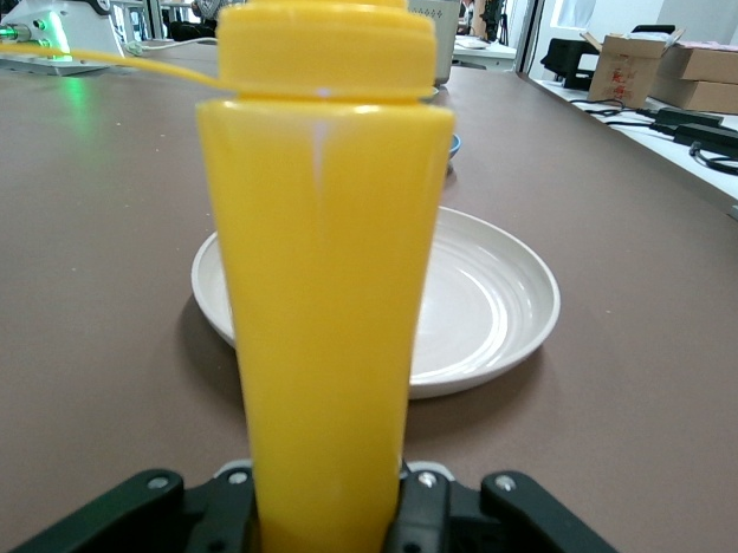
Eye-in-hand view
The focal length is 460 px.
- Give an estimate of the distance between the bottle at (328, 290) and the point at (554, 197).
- around 43.8 cm
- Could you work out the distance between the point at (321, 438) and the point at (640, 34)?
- around 133.0 cm
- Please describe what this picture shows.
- A gripper with black fingers is at a yellow squeeze bottle in front of a pale plate on a brownish table, with equipment and cardboard boxes in the background.
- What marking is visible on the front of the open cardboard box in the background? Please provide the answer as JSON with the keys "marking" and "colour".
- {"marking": "printed characters", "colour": "red"}
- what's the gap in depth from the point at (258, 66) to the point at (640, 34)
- around 101.1 cm
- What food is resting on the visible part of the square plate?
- The plate is round rather than square, and no food is visible on it.
